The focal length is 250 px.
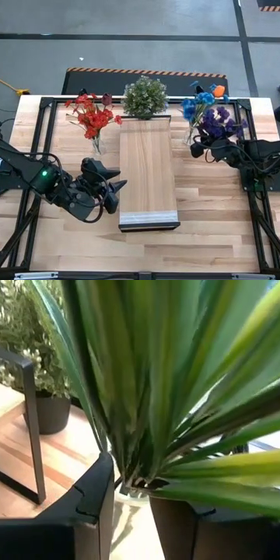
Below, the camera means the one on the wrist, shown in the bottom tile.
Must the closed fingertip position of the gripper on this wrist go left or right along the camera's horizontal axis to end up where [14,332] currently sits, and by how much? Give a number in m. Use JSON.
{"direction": "left", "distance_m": 0.120}

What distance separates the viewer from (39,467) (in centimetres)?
24.5

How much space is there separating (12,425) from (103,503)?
1.147 ft

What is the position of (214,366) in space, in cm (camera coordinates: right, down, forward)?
(1.9, -1.4, 6.8)

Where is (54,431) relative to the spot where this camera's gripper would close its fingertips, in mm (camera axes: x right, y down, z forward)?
(-125, -2, 255)

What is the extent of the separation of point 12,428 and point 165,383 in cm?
35.4

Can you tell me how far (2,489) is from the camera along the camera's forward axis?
0.282 meters

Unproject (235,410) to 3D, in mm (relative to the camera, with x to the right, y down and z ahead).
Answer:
(24, -2, 67)

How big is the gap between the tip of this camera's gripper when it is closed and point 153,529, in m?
0.202

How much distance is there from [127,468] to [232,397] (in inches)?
1.60

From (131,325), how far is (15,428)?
0.353 m

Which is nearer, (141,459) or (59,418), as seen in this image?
(141,459)

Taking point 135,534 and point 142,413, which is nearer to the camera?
point 142,413

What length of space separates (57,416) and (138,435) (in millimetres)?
289

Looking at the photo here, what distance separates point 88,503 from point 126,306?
0.051 m

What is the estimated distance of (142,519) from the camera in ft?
0.945

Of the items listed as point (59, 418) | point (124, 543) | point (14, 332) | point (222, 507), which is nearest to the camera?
point (222, 507)

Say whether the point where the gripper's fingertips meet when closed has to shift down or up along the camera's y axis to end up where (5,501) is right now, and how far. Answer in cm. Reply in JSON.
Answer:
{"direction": "down", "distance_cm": 7.5}

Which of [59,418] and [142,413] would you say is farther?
[59,418]

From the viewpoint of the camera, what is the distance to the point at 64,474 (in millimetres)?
316

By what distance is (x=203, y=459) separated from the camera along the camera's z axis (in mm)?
76

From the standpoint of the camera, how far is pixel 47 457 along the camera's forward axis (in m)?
0.331

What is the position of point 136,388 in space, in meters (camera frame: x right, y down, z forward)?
(-0.001, -0.009, 0.074)

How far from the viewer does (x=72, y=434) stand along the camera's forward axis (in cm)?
37.4

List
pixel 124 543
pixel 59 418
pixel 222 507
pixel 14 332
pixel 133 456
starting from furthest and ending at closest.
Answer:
pixel 59 418 → pixel 124 543 → pixel 14 332 → pixel 133 456 → pixel 222 507

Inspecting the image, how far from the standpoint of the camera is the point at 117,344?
67 millimetres

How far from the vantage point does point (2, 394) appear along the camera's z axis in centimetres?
18.8
